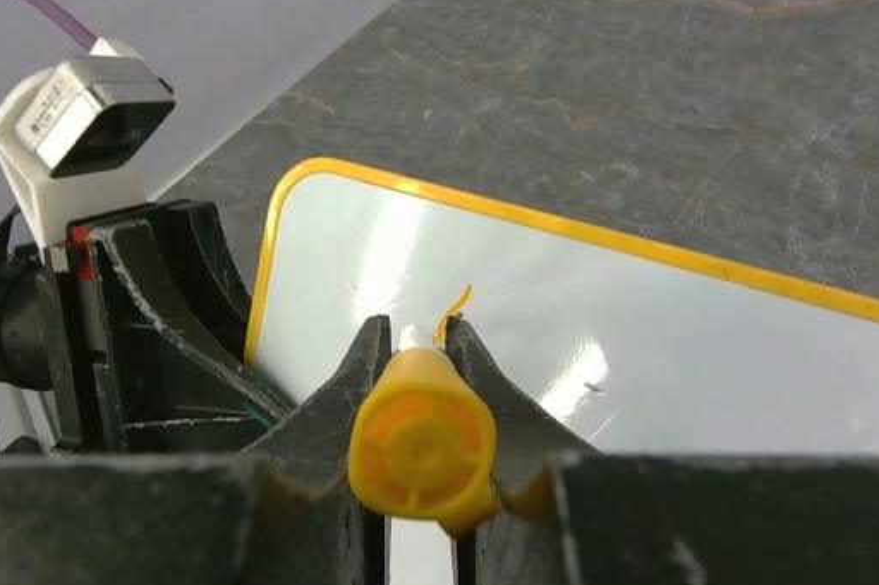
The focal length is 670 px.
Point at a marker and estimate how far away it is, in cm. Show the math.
Pixel: (423, 440)
Opposite edges: (360, 409), (494, 450)
Span in the image = √((494 - 360)² + (450 - 409)²) = 140 px
Physical span ≈ 1.6 cm
Depth = focal length · physical span / span in the image = 670 · 1.6 / 140 = 7.7 cm
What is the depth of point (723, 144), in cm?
43.5
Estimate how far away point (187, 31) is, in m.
0.617
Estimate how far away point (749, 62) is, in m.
0.464
